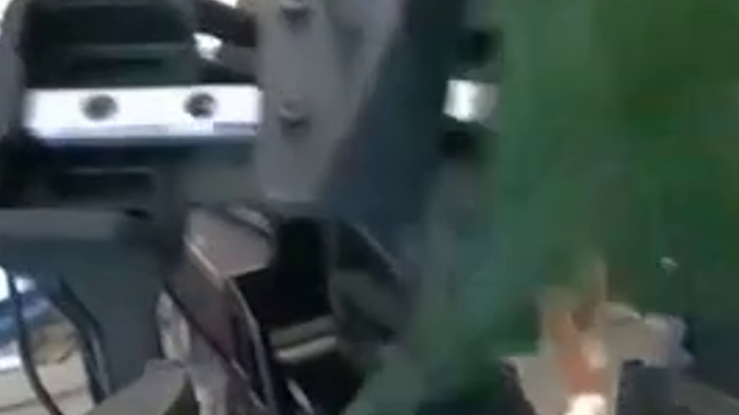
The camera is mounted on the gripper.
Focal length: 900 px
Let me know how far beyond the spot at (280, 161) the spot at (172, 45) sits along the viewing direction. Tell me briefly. Roughly 34 millimetres.
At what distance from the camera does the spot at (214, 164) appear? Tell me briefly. Around 174 millimetres.
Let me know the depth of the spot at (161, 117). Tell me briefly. Estimated at 170 millimetres.
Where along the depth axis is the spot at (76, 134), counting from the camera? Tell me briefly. Its depth is about 169 millimetres.
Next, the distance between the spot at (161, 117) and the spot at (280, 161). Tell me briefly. Approximately 34 millimetres.
